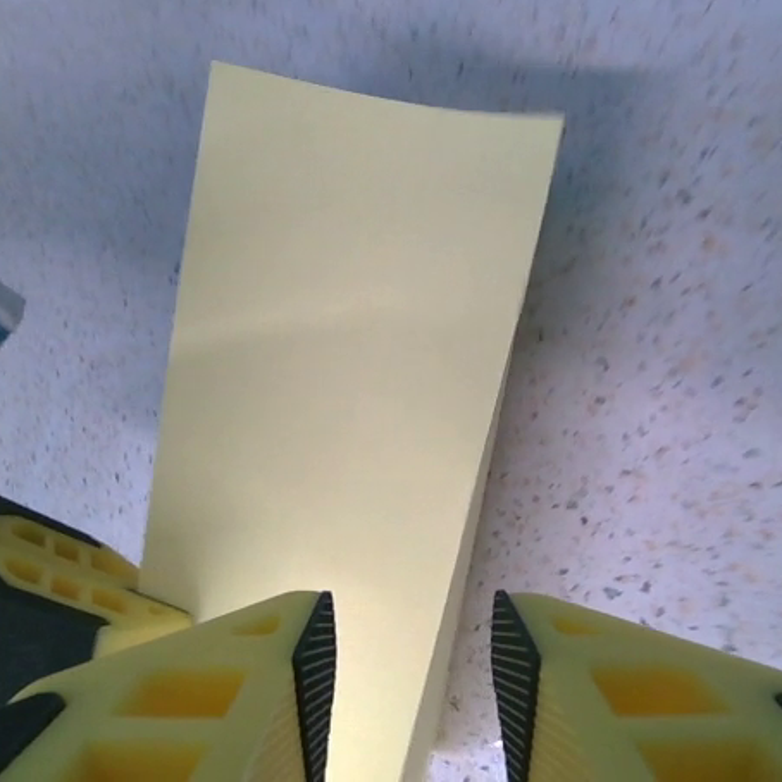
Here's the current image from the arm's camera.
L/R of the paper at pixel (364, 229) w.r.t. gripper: Left
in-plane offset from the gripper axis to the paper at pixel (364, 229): Left: 12 mm, up: 30 mm
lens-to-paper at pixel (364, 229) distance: 170 mm
